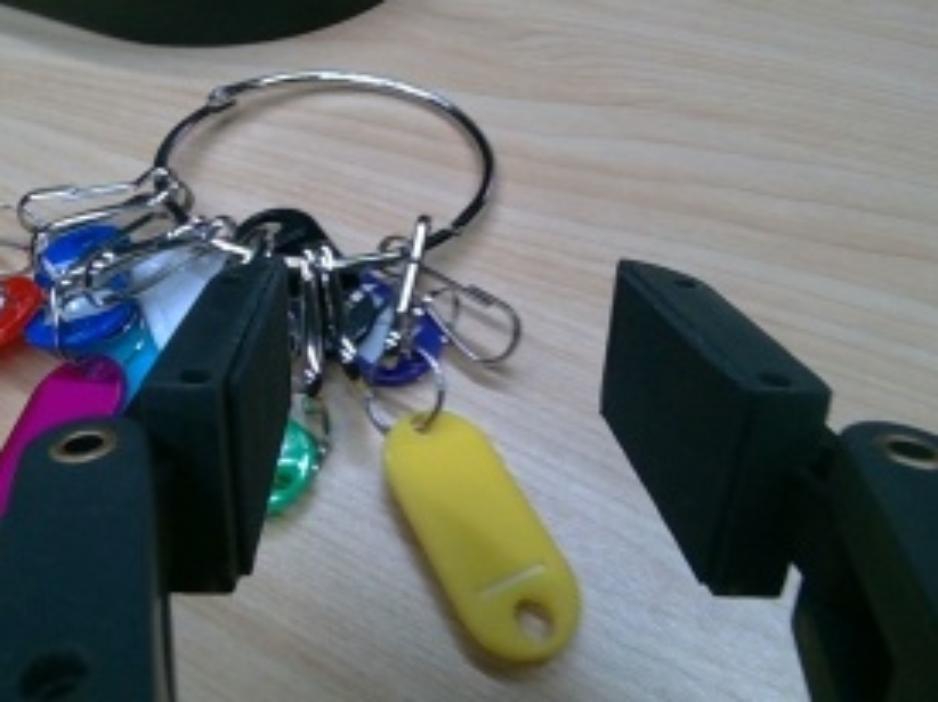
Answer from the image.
- If you measured the yellow tag with a tape, what would you get along its longest side in m?
- 0.047 metres
- I'm curious how wide the yellow tag is. In m, please.
- 0.020 metres
- What depth would a depth sensor at the camera report for the yellow tag in m?
- 0.124 metres
